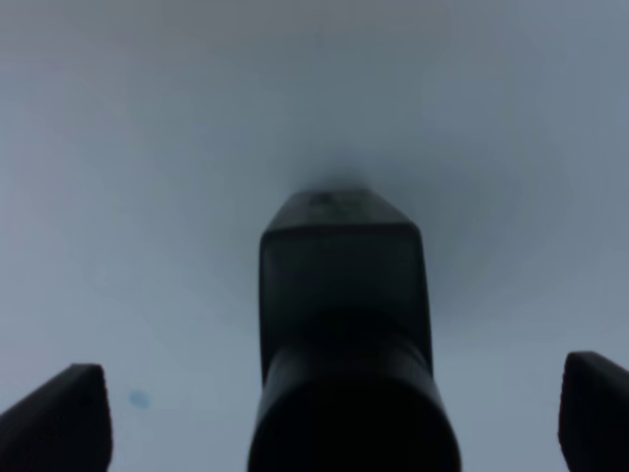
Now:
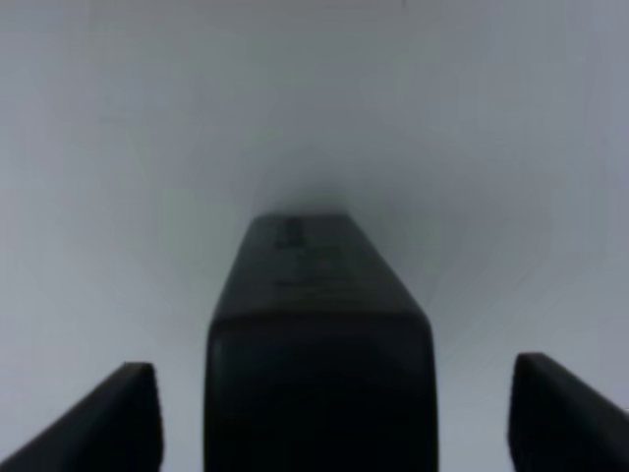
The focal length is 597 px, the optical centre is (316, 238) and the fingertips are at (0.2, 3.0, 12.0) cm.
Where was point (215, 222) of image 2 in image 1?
[257, 200]
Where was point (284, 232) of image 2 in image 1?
[316, 198]
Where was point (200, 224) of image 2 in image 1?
[244, 203]
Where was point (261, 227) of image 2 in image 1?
[298, 197]
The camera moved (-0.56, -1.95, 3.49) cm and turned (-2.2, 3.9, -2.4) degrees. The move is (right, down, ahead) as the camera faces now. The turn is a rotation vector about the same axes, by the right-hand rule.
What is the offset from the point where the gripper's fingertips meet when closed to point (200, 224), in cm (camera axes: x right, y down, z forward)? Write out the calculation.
Match in image 1: (244, 203)
Lens distortion: small
With the camera's turn undone = (244, 203) rotated by (2.2, -3.9, 2.4) degrees = (204, 176)
Disparity in y = 176 - 224 = -48 px
Pixels from centre = 176 - 238 = -62 px
Depth = (focal length * move down - pixels from centre * move ahead) / disparity = (597 * (-1.95) - (-62) * 3.49) / (-48) = (-1164.15 - (-216.38)) / (-48) = -947.77 / (-48) = 19.7 cm
Right of the camera = (x - centre x) * depth / focal length = (200 - 316) * 19.7 / 597 = -3.8 cm
Down from the camera = (y - centre y) * depth / focal length = (224 - 238) * 19.7 / 597 = -0.5 cm
From the fingertips = (right, down, depth) - fingertips = (-3.8, -0.5, 19.7) - (0.2, 3.0, 12.0) = (-4.0, -3.5, 7.7) cm
Would the fingertips close on that exact spot? no
